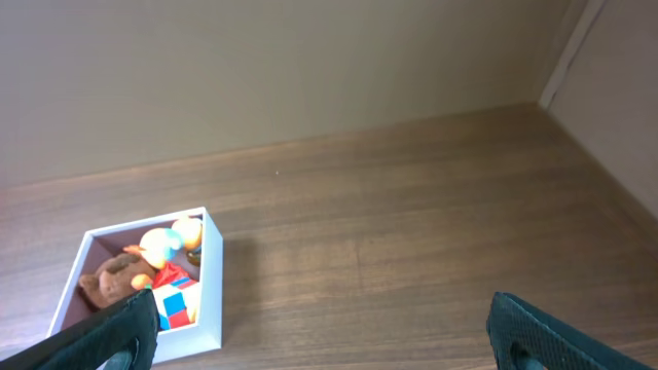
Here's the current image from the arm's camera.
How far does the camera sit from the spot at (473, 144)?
around 0.702 m
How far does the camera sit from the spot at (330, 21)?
around 0.588 m
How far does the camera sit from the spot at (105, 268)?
around 0.462 m
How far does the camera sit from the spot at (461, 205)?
around 0.597 m
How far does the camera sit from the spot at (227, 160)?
around 0.740 m
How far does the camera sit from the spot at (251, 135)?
around 0.745 m
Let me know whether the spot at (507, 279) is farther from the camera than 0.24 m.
yes
